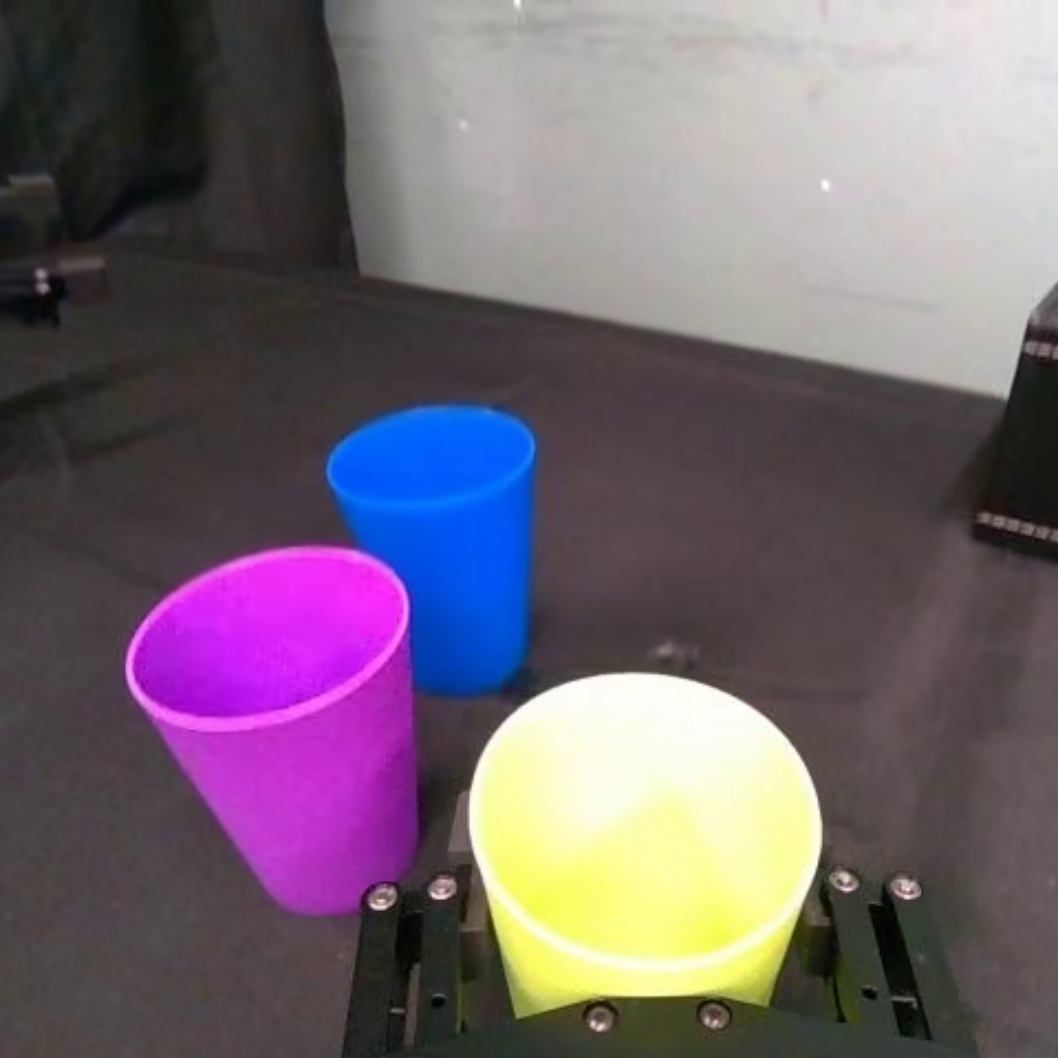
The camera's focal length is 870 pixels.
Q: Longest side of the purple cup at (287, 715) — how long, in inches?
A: I make the purple cup at (287, 715) about 3.6 inches.
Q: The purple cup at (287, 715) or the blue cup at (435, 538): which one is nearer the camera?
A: the purple cup
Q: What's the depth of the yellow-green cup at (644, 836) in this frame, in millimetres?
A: The depth is 179 millimetres.
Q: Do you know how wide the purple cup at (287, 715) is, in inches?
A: I'd put it at 2.2 inches.
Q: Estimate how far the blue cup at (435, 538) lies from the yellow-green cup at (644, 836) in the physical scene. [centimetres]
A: Best guess: 10.8 centimetres.
